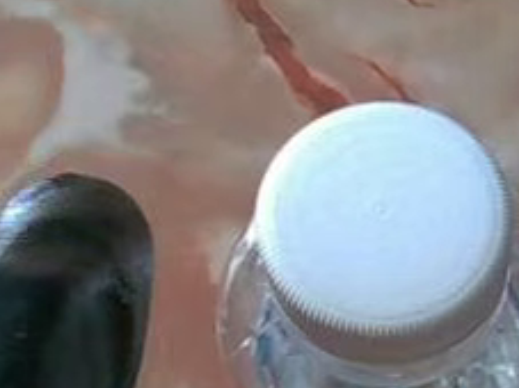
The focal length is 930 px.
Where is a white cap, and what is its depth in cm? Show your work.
Pixel: (382, 213)
Opposite edges: (382, 103), (382, 361)
Apparent size = 361 − 103 = 258 px
True size ≈ 3.0 cm
Distance = focal length × true size / apparent size = 930 × 3.0 / 258 = 10.8 cm
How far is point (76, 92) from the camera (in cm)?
26.9
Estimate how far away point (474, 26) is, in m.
0.267
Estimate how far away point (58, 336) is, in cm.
7.6
